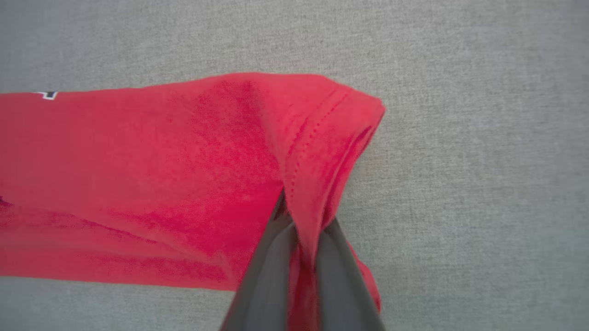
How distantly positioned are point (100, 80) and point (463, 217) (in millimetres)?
260

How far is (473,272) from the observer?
0.123 meters

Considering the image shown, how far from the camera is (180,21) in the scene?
158mm

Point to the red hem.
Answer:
[322,137]

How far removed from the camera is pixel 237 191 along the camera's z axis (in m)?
0.141

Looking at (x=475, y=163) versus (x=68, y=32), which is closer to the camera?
(x=475, y=163)

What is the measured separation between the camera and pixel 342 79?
0.137 metres

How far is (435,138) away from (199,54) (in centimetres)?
15.9

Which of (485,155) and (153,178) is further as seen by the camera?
(153,178)

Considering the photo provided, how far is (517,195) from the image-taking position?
0.122 m

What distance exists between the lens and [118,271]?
6.11 inches

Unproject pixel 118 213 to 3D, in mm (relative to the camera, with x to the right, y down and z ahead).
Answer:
(-115, 32, 147)

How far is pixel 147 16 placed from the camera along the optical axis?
16.3 centimetres

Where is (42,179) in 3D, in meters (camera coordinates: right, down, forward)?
(-0.181, 0.010, 0.155)

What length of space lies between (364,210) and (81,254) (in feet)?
0.661

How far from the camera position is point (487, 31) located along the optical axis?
0.427 ft

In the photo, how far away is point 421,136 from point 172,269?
17.8 cm
